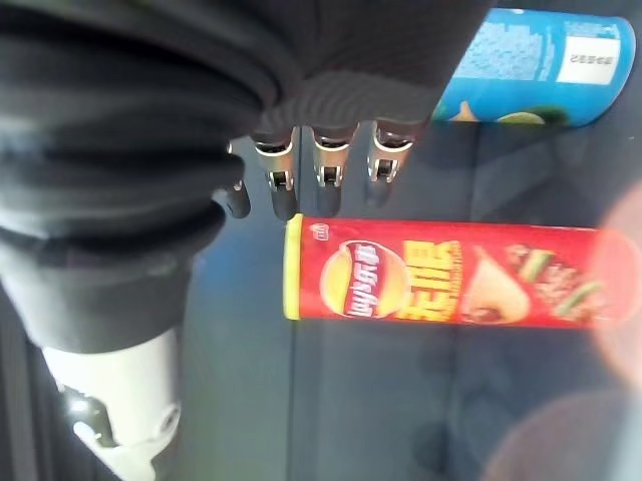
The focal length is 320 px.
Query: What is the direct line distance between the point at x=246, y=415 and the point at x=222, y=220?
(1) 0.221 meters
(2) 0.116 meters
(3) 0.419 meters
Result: 3
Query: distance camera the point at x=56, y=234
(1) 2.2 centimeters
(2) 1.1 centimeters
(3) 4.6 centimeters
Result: 3
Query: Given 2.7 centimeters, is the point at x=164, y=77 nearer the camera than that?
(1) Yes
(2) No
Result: 2
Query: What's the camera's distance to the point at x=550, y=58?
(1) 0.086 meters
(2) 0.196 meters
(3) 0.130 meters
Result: 2
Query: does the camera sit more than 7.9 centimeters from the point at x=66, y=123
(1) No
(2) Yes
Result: 1
